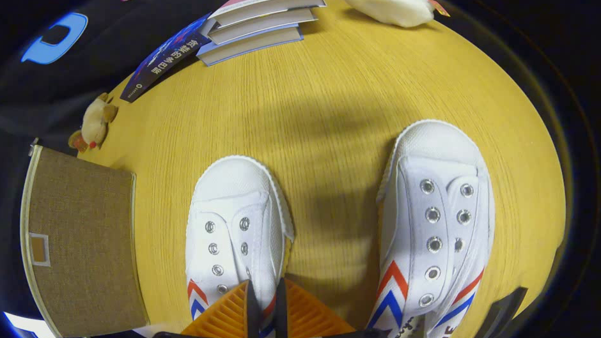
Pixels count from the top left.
Prompt: Where along the depth axis is the spot at pixel column 338, row 145, counting from the camera (meters)? Digits only.
Response: 0.178

Prompt: depth check: the spot at pixel column 441, row 183 beyond the spot at pixel column 181, row 307? (Y/N)
Response: N

Prompt: the spot at pixel column 355, row 271 further from lens than the spot at pixel column 190, row 73
(Y/N)
Response: N

Prompt: How far off is the spot at pixel column 305, row 321 from whoever took this picture (meters)? Digits only.
Response: 0.076

Prompt: In this picture, how far from the camera is the spot at pixel column 132, row 282 (meters)? Digits only.
Response: 0.174

